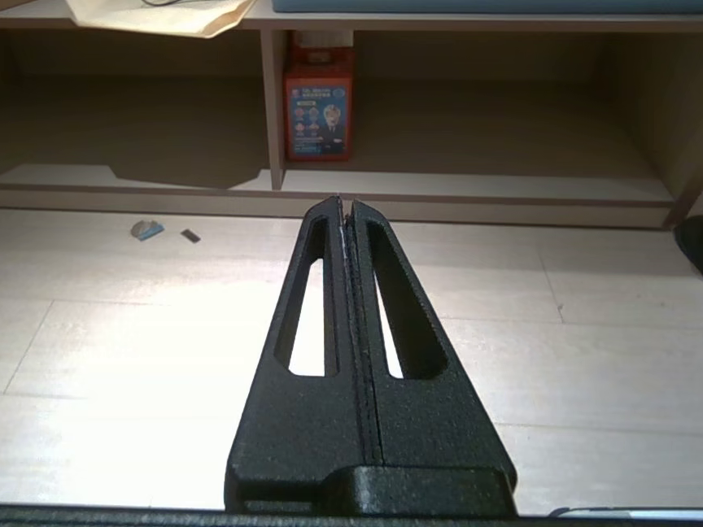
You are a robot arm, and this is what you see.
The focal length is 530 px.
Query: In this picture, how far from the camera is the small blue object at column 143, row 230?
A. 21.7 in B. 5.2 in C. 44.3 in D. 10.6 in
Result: C.
